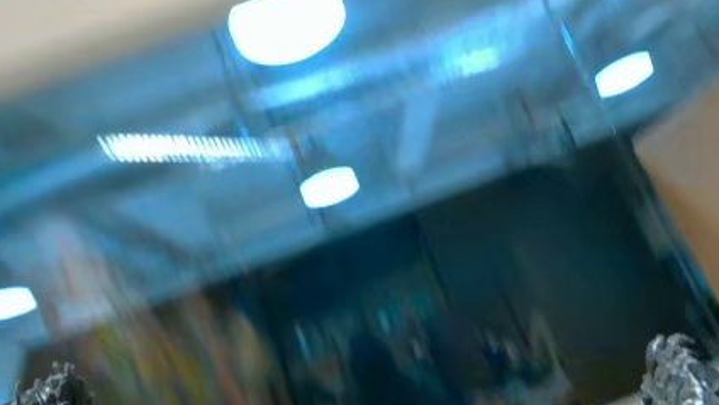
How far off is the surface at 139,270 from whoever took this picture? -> 2.31 m
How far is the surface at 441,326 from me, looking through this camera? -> 2.37 m
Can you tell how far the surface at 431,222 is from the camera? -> 2.44 m
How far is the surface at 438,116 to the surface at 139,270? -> 1.44 m
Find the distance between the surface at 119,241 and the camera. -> 2.27 m
